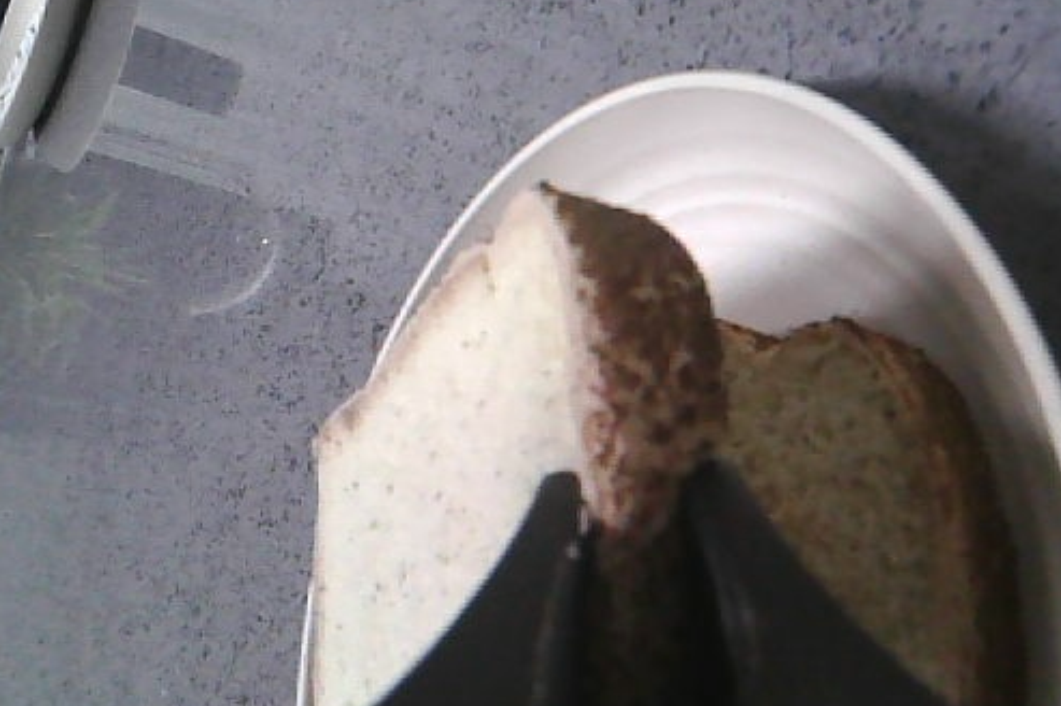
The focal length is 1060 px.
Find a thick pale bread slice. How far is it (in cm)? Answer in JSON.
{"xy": [853, 442], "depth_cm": 15.5}
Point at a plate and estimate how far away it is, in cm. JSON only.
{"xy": [810, 218], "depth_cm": 18.0}
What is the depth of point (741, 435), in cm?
17.1
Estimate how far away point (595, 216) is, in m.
0.118
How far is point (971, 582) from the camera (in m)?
0.136
